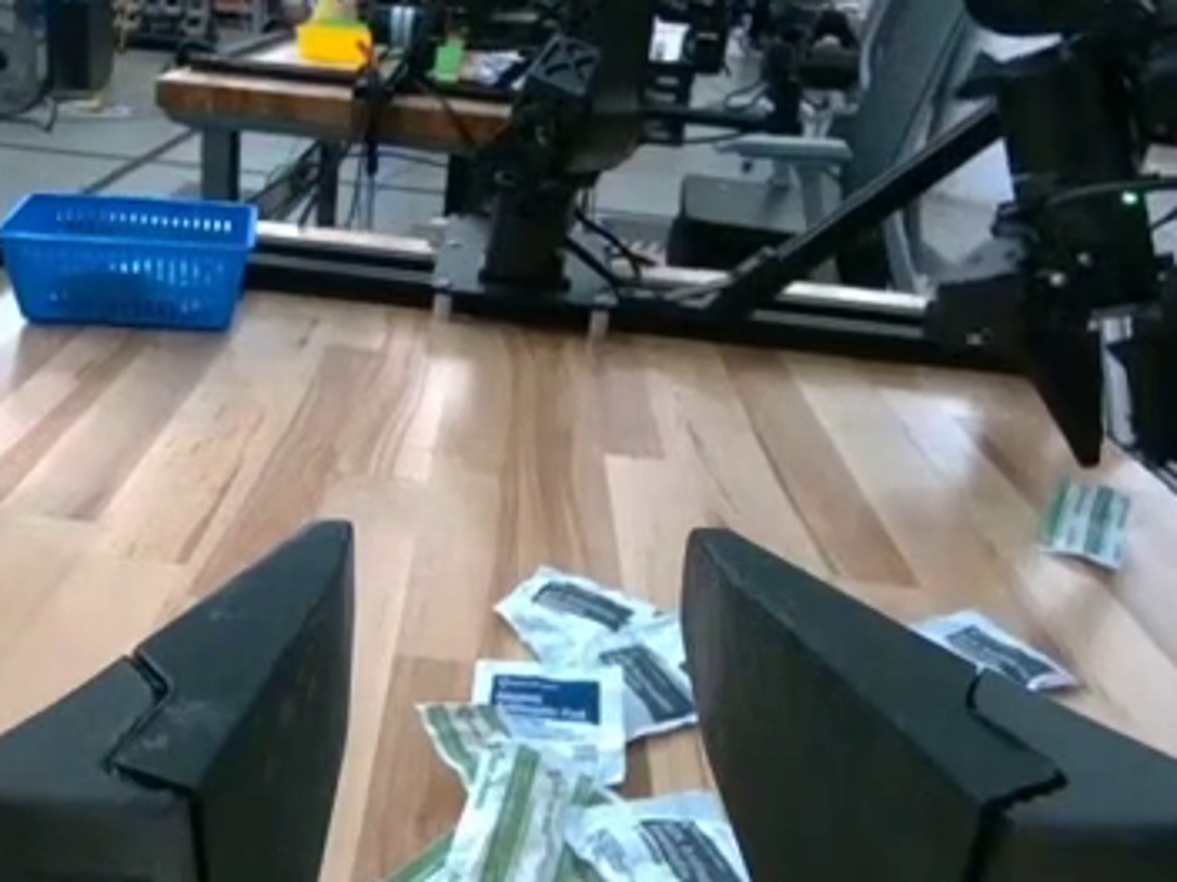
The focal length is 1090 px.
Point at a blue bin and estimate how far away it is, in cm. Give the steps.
Pixel: (132, 262)
Endpoints: (0, 255), (241, 266)
Span in pixels = sqrt((241 - 0)^2 + (266 - 255)^2) = 241 px
Actual span ≈ 14.3 cm
Depth = focal length * actual span / span in pixels = 1090 * 14.3 / 241 = 64.7 cm
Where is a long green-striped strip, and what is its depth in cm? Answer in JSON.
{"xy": [503, 850], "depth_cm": 30.5}
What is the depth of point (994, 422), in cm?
66.6
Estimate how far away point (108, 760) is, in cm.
6.2
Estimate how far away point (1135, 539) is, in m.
0.533
